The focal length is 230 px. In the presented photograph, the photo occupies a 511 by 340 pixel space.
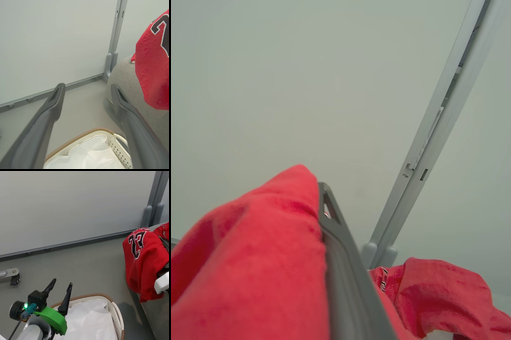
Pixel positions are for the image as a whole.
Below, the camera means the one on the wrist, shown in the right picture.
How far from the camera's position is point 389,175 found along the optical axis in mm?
659

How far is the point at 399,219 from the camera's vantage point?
27.91 inches

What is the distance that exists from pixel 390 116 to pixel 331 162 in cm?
18.7

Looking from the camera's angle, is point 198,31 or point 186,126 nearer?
point 198,31

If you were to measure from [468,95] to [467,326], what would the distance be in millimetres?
513

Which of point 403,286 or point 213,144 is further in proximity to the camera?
point 213,144

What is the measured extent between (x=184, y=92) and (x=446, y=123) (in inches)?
25.87

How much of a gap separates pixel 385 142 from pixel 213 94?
44.9 cm

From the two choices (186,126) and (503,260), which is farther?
(503,260)

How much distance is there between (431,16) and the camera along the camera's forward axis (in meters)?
0.530

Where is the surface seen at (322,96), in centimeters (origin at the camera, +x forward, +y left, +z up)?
(56.2, 4.6, 17.9)

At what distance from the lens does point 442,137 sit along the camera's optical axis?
2.087 feet

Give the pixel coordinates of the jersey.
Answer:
[248,264]

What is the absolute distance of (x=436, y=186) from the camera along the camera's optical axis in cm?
68.2

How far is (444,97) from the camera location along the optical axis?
607 millimetres

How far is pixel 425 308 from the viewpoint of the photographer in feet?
1.007

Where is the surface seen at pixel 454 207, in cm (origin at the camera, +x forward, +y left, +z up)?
(71.0, -31.8, -10.8)

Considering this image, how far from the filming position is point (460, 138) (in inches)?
25.14
